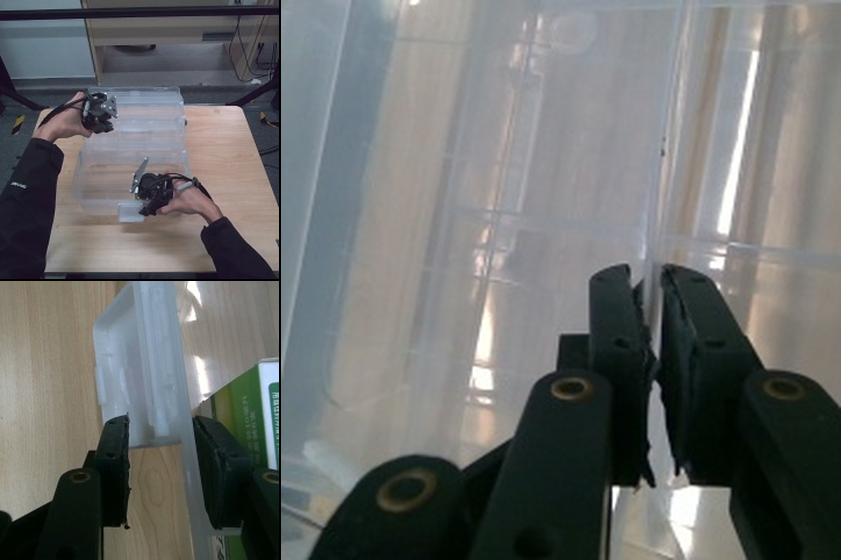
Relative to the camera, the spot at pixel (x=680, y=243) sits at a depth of 28.3 cm.
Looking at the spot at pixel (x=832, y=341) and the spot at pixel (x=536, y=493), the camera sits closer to the spot at pixel (x=536, y=493).
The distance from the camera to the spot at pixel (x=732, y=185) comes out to 27.3 cm.
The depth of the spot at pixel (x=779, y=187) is 26.2 cm.
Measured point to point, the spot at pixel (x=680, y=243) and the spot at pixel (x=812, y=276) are 7.1 cm apart.
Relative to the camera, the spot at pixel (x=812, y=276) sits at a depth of 25.3 cm.
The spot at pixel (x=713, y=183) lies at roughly 27.7 cm from the camera.
